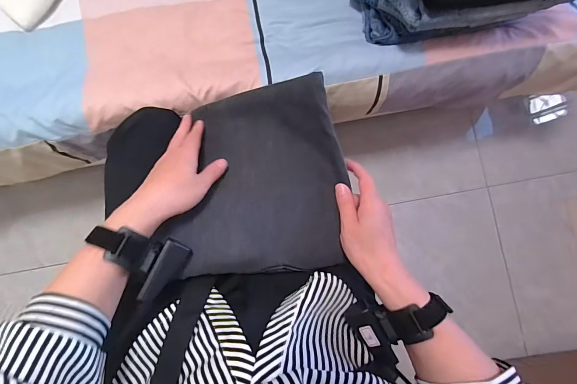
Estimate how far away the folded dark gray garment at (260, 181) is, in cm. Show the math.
Endpoints: (256, 88), (256, 273)
Actual size ≈ 23.3 cm
Size in the image = 273 − 88 = 185 px
Focal length ≈ 330 px
Depth = focal length × actual size / size in the image = 330 × 23.3 / 185 = 41.6 cm
